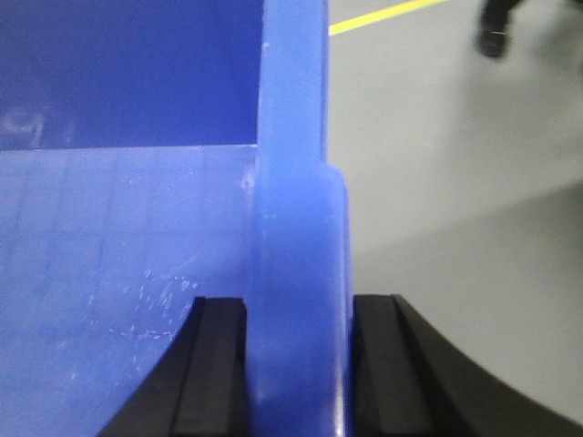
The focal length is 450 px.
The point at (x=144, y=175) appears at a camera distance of 11.9 inches.
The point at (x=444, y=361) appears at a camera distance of 3.2 inches.
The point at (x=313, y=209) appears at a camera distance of 4.5 inches.
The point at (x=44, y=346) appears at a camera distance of 10.6 inches.
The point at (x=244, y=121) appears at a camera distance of 11.5 inches.
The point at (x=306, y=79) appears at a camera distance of 4.1 inches.
